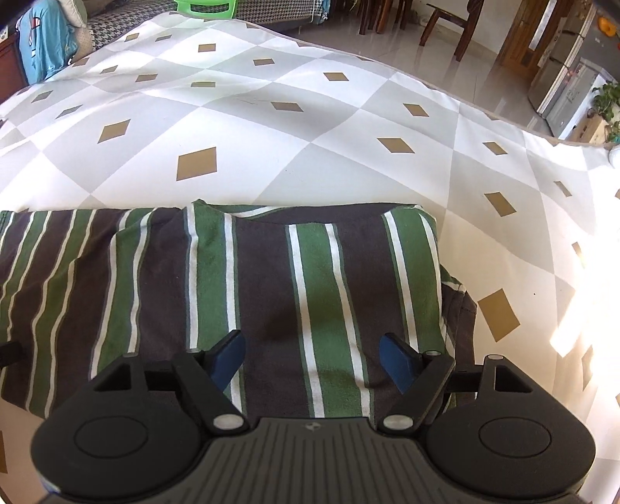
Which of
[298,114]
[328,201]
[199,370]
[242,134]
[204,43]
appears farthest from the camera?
[204,43]

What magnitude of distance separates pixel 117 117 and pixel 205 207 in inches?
11.77

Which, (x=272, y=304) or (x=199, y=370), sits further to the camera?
(x=272, y=304)

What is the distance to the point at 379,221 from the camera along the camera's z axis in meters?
0.217

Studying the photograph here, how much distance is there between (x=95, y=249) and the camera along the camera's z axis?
0.625ft

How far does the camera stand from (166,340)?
0.565ft

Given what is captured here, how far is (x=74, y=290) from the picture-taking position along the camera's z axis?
6.87 inches

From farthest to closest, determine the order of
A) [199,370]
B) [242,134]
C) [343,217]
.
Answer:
[242,134]
[343,217]
[199,370]

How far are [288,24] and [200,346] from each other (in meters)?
1.803

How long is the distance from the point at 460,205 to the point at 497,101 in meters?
2.011

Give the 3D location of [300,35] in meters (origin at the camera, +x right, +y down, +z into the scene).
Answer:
(-0.077, -1.512, 1.409)

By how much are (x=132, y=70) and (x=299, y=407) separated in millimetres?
741

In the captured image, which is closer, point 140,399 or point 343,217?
point 140,399

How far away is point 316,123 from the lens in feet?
1.177

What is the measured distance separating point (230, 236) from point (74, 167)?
10.57 inches

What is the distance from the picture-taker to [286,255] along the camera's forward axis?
204 mm

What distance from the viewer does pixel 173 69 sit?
464 millimetres

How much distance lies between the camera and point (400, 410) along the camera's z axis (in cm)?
6.2

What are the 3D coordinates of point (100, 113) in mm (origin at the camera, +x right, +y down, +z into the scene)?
(-328, -243, 308)

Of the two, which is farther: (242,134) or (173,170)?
(242,134)

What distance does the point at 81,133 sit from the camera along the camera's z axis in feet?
0.930

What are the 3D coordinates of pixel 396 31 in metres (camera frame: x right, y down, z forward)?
(0.793, -2.221, 1.929)
